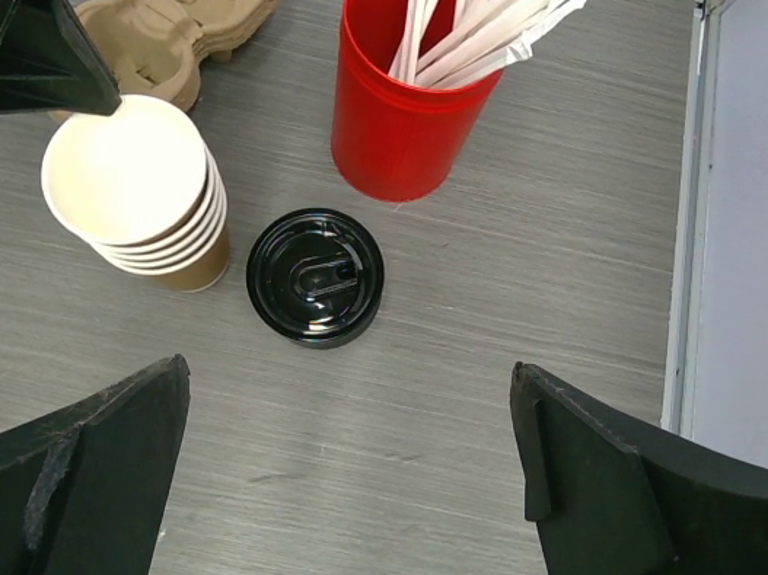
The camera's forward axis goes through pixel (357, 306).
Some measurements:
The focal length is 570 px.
Question: In centimeters, what are the coordinates of the black lid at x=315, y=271 in a camera-aligned frame (x right, y down, z forward) whose origin is the gripper's fingertip point?
Answer: (-2.6, -4.2, 23.9)

Question: Express the top cup's location in a fingertip-centered frame whose axes match the camera (x right, y down, z forward). Units: centimeters.
Answer: (-12.6, -9.1, 16.5)

